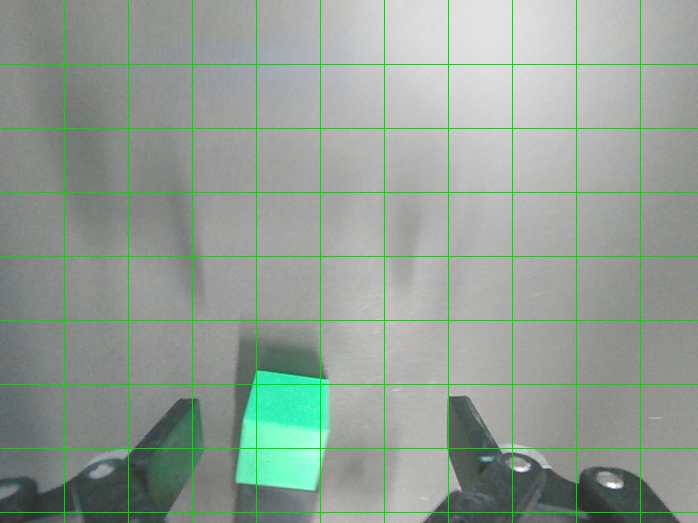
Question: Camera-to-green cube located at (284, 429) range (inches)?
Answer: Approx. 6.6 inches

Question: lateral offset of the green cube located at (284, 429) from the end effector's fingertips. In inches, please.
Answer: Left: 0.7 inches

